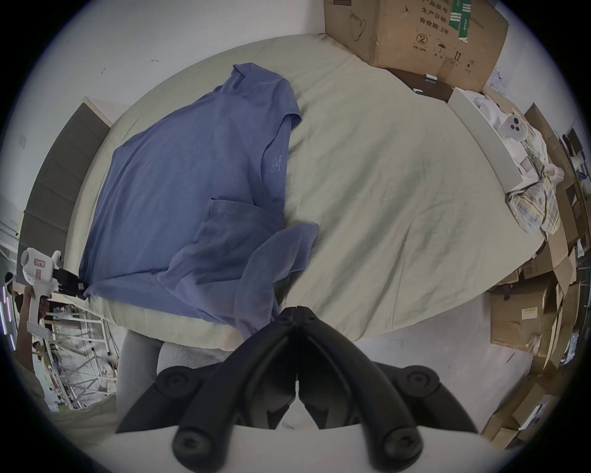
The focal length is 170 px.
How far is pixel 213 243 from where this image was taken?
19.6cm

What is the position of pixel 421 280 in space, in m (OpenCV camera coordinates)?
(0.148, 0.051, 0.167)

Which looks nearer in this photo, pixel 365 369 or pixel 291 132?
pixel 365 369

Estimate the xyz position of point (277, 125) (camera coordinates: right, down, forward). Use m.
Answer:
(-0.030, -0.184, 0.251)

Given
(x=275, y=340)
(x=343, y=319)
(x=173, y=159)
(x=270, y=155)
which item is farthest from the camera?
(x=173, y=159)

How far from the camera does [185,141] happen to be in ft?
0.897

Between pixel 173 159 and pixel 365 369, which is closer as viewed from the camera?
pixel 365 369

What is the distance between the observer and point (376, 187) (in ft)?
0.668

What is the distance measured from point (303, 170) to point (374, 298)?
17.9 cm

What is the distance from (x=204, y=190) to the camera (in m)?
0.231

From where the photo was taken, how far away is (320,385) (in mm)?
67

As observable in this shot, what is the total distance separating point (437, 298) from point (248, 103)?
0.457 meters

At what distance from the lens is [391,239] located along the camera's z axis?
0.602 feet

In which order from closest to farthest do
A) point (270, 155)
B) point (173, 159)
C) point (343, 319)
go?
point (343, 319) → point (270, 155) → point (173, 159)

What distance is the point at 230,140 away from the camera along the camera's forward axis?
25.3cm

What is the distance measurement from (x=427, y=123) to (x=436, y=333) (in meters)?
0.758

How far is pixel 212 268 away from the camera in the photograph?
0.189 metres

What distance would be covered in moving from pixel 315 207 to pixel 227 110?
0.290 m

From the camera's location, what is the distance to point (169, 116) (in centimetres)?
32.7

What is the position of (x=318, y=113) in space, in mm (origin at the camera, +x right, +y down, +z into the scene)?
(39, -210, 250)

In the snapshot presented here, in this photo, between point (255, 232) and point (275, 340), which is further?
point (255, 232)

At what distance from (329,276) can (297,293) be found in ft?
0.129

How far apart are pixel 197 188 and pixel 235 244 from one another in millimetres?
120
